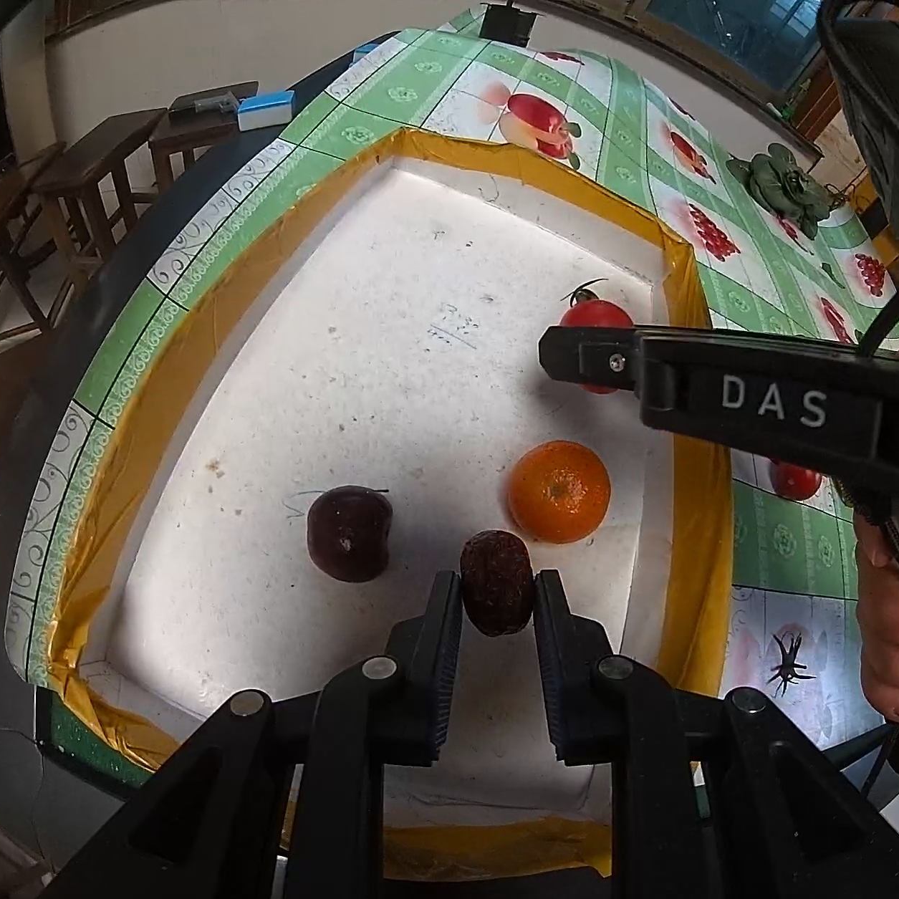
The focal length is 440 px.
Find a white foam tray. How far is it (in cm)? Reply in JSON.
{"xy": [403, 301], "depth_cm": 18.4}
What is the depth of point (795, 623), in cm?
19.3
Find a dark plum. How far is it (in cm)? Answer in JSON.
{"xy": [349, 532], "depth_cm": 12.2}
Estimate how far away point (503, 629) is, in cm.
11.3
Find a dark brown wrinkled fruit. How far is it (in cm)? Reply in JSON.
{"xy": [496, 592], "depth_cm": 11.0}
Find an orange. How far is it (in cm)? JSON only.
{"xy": [559, 491], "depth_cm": 14.3}
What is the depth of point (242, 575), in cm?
12.4
